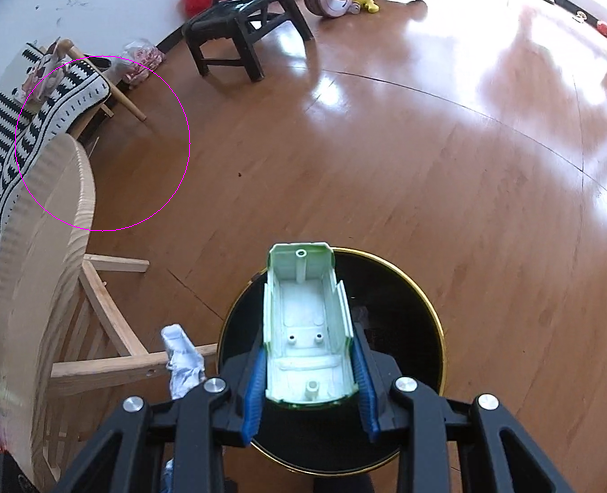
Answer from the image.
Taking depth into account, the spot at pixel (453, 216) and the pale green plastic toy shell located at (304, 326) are 52 centimeters apart.
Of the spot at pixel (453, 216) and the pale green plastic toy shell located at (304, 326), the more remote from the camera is the spot at pixel (453, 216).
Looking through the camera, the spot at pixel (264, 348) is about 10 centimeters away.
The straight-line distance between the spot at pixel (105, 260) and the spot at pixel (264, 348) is 67 centimeters.
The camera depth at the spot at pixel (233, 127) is 81 centimeters.
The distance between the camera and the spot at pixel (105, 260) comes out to 57 centimeters.
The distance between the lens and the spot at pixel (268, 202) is 66 centimeters.
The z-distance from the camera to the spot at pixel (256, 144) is 75 centimeters.
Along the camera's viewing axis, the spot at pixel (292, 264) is 14 centimeters out.
